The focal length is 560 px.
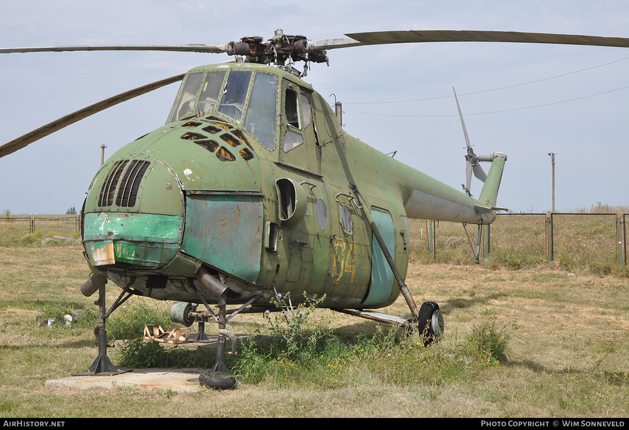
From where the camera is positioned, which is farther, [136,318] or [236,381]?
[136,318]

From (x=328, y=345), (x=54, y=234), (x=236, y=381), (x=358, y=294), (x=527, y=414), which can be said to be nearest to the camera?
(x=527, y=414)

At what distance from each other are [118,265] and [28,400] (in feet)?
5.62

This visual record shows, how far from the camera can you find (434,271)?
25.3m

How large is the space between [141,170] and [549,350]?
7.94 m

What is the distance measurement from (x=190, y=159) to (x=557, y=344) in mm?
8065

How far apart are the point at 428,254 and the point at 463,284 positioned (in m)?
6.60

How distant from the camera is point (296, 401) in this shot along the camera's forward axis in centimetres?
596

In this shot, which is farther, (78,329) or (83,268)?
(83,268)

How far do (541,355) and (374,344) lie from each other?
3279 mm

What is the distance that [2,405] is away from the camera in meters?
5.89

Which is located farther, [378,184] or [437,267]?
[437,267]

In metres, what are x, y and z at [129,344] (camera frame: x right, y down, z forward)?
(-2.84, 1.99, 8.66)

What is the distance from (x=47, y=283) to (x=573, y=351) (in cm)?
1560

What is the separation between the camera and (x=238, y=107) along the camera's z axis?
7949 millimetres

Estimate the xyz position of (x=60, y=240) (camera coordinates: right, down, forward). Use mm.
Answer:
(-15784, 1577, 35031)

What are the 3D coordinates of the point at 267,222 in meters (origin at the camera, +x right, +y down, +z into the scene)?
(-0.60, 0.09, 7.27)

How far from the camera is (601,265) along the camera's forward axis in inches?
862

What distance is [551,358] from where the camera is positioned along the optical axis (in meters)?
9.60

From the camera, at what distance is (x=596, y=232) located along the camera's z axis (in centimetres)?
3222

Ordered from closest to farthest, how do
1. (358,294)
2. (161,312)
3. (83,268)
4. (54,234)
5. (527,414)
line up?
1. (527,414)
2. (358,294)
3. (161,312)
4. (83,268)
5. (54,234)

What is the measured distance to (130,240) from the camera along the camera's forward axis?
632 centimetres

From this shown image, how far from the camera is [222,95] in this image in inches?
318
